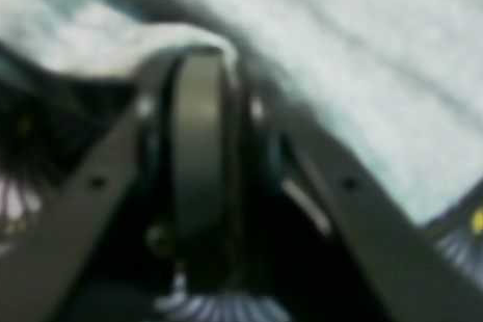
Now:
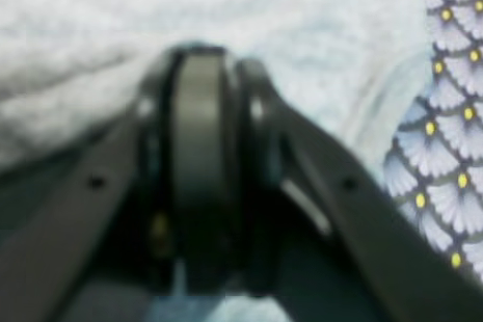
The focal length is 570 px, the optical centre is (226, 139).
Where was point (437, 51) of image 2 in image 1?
out of view
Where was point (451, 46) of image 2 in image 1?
out of view
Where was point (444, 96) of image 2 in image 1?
out of view
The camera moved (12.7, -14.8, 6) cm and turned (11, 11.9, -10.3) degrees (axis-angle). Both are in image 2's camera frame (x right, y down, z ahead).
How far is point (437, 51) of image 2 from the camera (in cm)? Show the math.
In image 1: out of view, so can't triangulate
Estimated depth ~ 29.0 cm
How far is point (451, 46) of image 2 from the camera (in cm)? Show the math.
In image 1: out of view, so can't triangulate
Estimated depth ~ 29.4 cm
